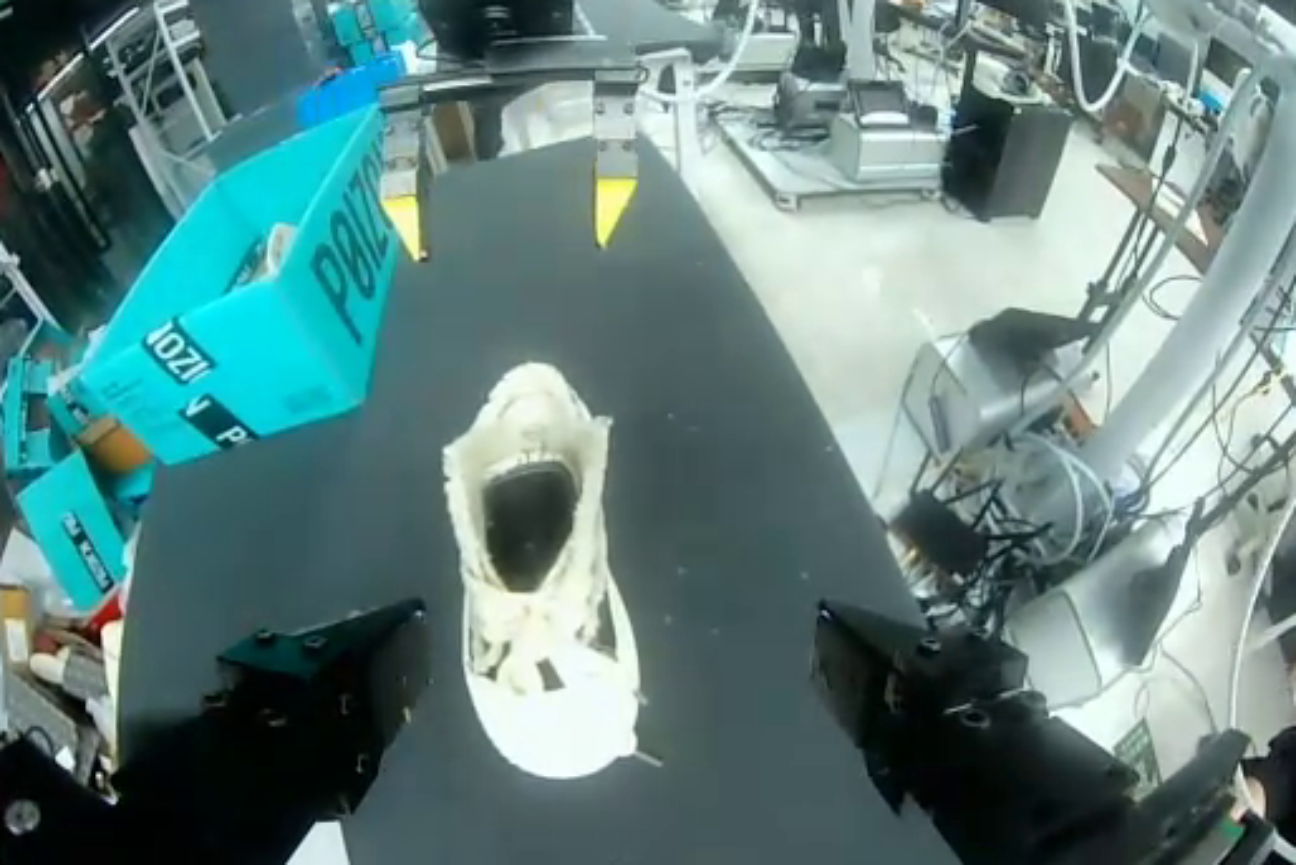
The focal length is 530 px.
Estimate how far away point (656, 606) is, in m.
0.314
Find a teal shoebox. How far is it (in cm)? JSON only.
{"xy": [260, 303], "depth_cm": 32.2}
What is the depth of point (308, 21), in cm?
113.4
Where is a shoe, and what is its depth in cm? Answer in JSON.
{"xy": [533, 593], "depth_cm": 23.8}
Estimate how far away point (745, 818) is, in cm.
23.0
